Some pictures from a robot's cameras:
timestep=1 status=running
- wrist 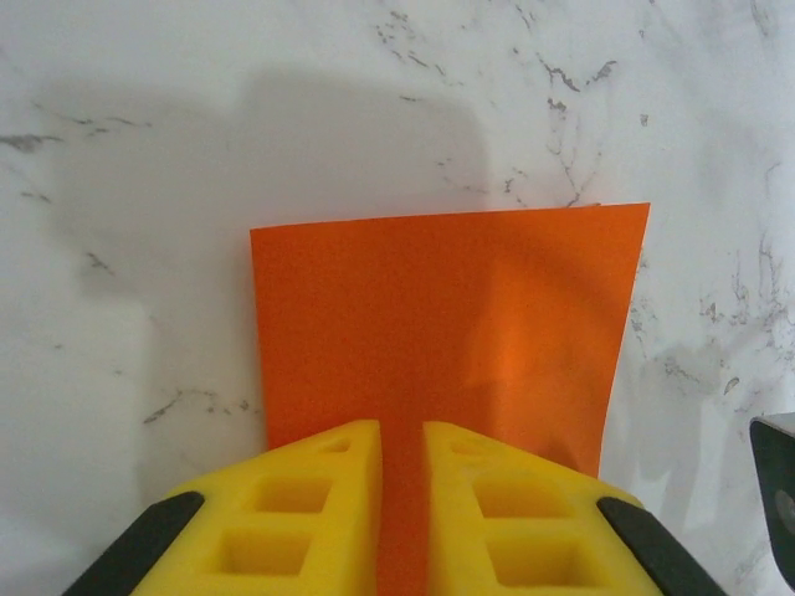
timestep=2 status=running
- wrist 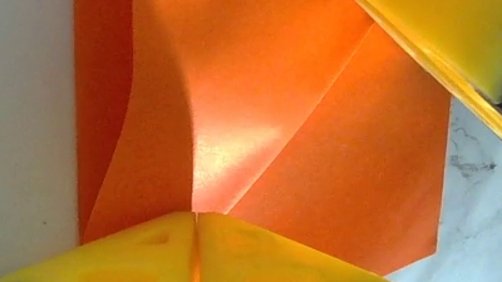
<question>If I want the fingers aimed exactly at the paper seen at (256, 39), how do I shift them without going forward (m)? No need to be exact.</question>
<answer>0.01 right / 0.04 up</answer>
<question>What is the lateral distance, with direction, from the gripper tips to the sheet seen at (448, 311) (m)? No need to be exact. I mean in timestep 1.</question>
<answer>0.01 right</answer>
